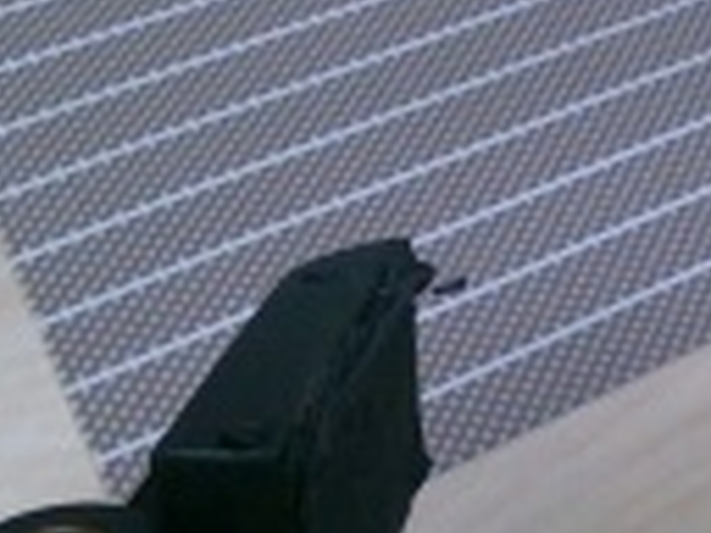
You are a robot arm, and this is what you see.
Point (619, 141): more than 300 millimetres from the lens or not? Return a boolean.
False
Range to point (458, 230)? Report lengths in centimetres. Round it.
20 centimetres.
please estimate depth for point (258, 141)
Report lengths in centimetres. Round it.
21 centimetres.
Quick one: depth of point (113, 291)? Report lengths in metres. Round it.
0.20 metres.
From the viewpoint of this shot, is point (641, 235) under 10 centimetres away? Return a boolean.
False
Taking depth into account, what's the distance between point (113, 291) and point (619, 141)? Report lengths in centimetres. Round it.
9 centimetres.
